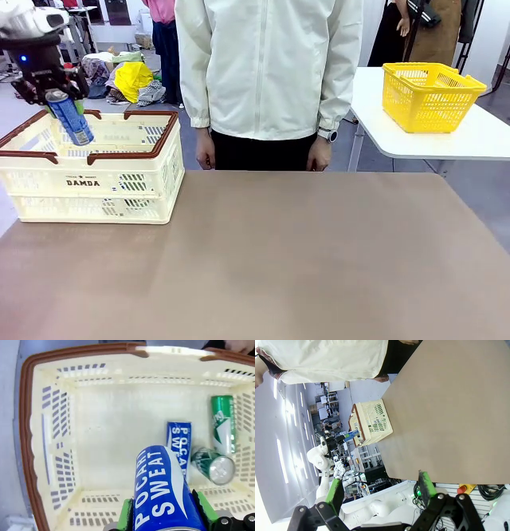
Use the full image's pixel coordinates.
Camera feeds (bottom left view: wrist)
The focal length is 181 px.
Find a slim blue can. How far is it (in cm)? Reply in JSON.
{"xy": [160, 498], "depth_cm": 11.7}
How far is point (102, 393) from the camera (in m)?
0.367
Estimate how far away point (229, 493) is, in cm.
36.3
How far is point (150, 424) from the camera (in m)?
0.390
